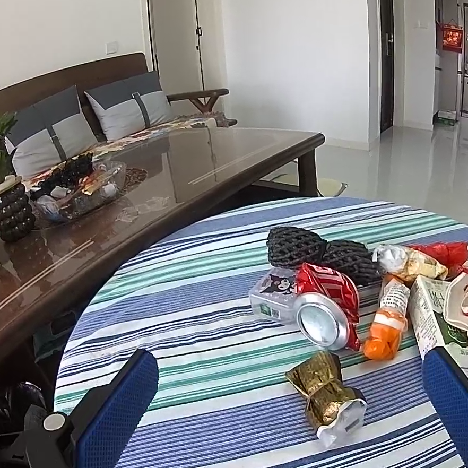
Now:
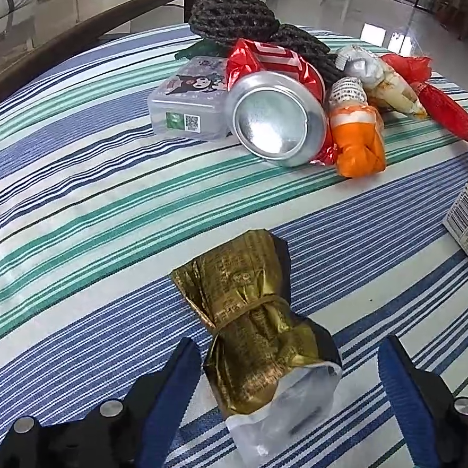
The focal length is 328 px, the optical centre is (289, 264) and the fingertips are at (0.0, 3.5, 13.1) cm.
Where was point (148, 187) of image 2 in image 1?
[244, 351]
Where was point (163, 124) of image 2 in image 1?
[258, 309]
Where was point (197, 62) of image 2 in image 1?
[281, 267]
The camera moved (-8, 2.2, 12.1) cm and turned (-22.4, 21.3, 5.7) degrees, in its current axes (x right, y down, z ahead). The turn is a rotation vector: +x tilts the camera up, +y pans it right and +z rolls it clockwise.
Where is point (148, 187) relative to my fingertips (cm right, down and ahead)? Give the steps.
In image 1: (244, 351)
Lens distortion: too large to triangulate
Depth by eye ≈ 18.2 cm
Right of the camera ≈ -8.6 cm
Down from the camera ≈ -4.7 cm
Offset = (right, down, depth) − fingertips = (-8.6, -4.7, 18.2) − (0.0, 3.5, 13.1) = (-8.6, -8.2, 5.1) cm
Between the fingers? no
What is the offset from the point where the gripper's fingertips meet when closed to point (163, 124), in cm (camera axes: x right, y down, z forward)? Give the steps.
In image 1: (258, 309)
Lens distortion: too large to triangulate
Depth by eye ≈ 20.6 cm
Right of the camera ≈ -9.0 cm
Down from the camera ≈ -10.0 cm
Offset = (right, down, depth) − fingertips = (-9.0, -10.0, 20.6) − (0.0, 3.5, 13.1) = (-9.0, -13.5, 7.5) cm
Between the fingers? no
